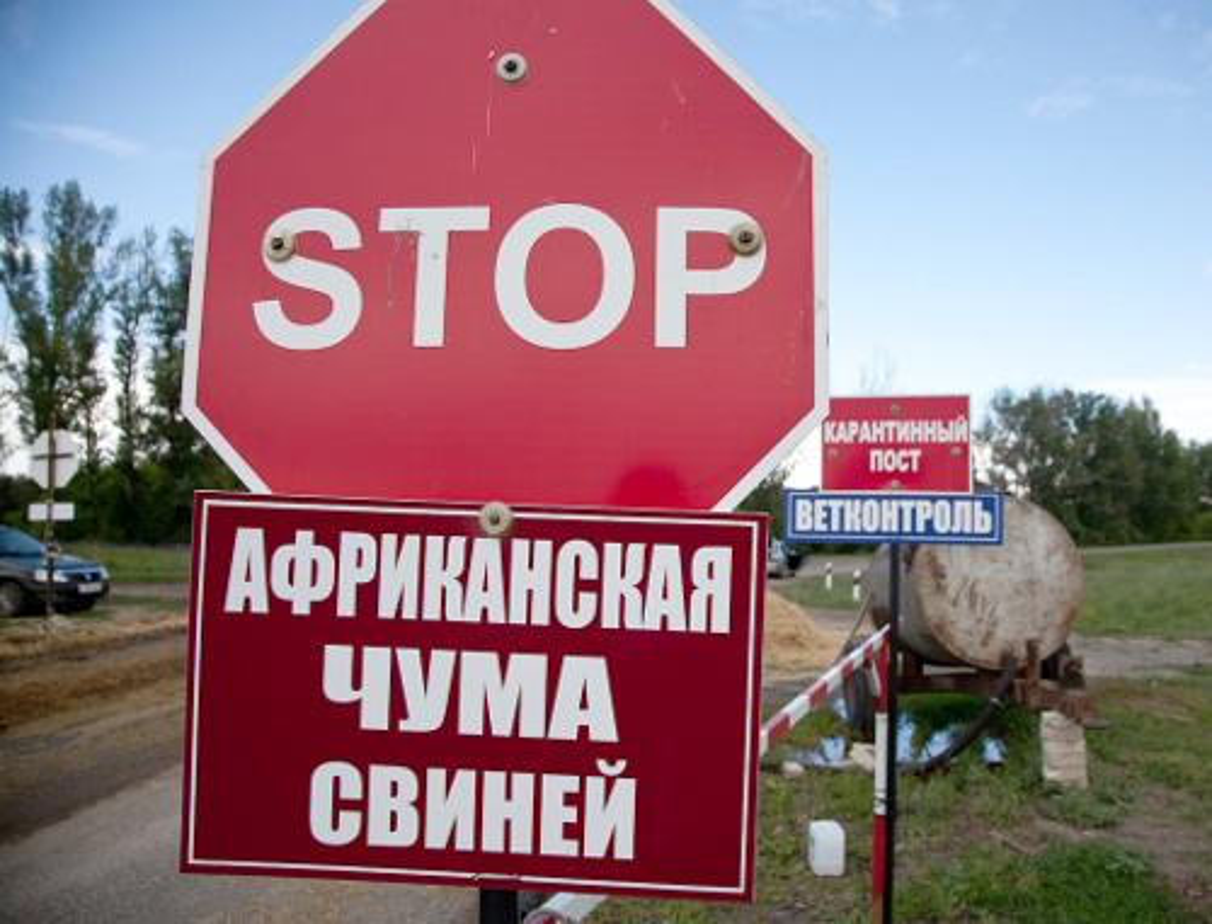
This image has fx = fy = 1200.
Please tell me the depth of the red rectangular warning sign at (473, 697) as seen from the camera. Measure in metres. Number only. 1.26
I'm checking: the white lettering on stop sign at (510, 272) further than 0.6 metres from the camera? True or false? true
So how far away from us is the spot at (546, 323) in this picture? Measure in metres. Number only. 1.33
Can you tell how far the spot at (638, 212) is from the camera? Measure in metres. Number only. 1.33
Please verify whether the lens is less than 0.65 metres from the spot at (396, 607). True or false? false
